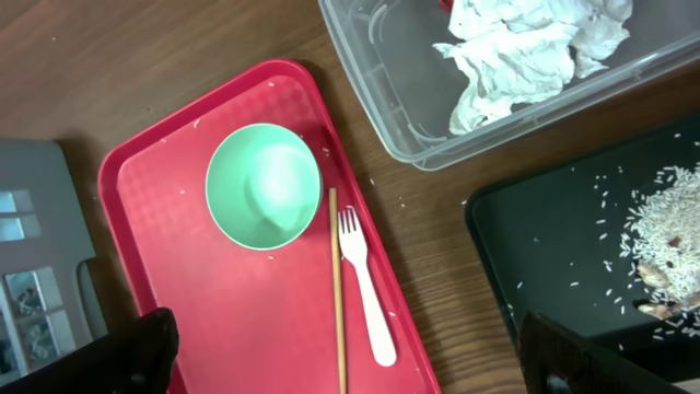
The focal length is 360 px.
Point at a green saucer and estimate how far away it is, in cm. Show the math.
Location: (261, 187)
Endpoints: (210, 210), (315, 162)
Apparent size = √((315 − 210)² + (210 − 162)²) = 115 px
Actual size ≈ 11.1 cm
Depth = focal length × actual size / apparent size = 360 × 11.1 / 115 = 34.7 cm
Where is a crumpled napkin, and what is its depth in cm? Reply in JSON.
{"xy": [525, 49], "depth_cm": 29.7}
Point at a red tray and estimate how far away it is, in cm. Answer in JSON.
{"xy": [207, 317], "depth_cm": 40.6}
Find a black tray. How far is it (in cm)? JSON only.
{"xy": [546, 252], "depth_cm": 31.8}
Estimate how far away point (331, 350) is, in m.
0.368
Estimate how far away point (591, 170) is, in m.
0.308
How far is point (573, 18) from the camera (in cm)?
27.9
